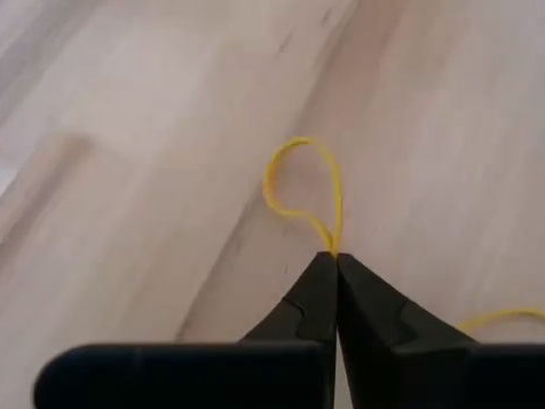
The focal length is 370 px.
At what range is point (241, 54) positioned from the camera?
157 mm

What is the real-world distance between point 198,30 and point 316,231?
4.10 inches

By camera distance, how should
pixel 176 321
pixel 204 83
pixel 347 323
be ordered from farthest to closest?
1. pixel 204 83
2. pixel 176 321
3. pixel 347 323

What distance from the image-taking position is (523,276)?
11.2cm

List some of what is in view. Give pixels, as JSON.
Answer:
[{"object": "yellow rubber band", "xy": [305, 194]}]

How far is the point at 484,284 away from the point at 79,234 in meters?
0.144

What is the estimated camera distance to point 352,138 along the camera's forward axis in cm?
13.7

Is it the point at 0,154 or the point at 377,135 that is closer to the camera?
the point at 377,135

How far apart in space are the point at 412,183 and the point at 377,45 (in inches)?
2.41

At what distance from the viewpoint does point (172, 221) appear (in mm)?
139

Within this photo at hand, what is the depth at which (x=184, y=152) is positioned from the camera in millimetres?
147

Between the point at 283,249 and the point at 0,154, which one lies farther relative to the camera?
the point at 0,154

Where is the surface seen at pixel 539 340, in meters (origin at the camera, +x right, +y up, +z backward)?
(0.082, -0.042, -0.106)

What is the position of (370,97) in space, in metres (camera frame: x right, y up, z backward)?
(0.038, 0.041, -0.141)

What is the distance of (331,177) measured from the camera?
0.134 meters

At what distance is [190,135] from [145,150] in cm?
1.9

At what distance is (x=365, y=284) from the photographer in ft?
0.265

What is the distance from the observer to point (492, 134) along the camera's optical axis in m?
0.129
